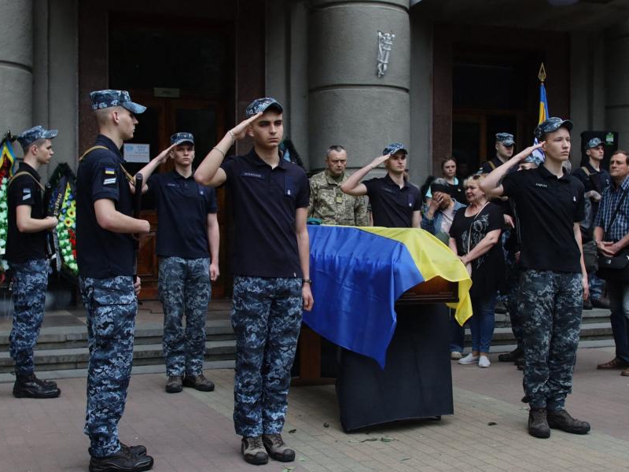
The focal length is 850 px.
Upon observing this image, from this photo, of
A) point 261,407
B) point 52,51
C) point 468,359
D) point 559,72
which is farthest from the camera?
point 559,72

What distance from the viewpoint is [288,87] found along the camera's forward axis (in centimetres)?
1290

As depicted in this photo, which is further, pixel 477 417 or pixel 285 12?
pixel 285 12

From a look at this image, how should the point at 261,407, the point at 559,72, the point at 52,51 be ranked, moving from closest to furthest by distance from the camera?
the point at 261,407 < the point at 52,51 < the point at 559,72

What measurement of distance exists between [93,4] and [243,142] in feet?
9.43

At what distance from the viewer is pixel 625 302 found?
9.02m

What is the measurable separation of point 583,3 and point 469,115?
8.57 feet

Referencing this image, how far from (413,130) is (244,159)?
26.0 ft

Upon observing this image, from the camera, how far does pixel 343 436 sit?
6.51m

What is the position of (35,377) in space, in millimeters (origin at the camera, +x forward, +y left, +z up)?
(7764, 2532, -1289)

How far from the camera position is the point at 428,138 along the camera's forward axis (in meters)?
13.7

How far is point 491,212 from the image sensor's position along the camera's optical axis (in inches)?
365

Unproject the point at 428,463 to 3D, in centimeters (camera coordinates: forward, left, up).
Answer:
(577, -78, -154)

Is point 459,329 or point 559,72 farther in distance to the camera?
point 559,72

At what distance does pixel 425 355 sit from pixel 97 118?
316 cm

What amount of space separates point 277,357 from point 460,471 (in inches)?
56.3

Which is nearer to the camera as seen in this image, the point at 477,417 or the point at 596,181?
the point at 477,417

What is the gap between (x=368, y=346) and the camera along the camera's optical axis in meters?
6.51

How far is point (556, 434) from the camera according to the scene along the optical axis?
6563 millimetres

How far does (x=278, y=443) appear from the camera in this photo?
19.1ft

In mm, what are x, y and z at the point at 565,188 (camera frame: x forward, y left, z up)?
(6757, -1997, 378)

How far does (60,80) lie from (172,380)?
5.60 metres

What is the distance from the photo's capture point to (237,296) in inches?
228
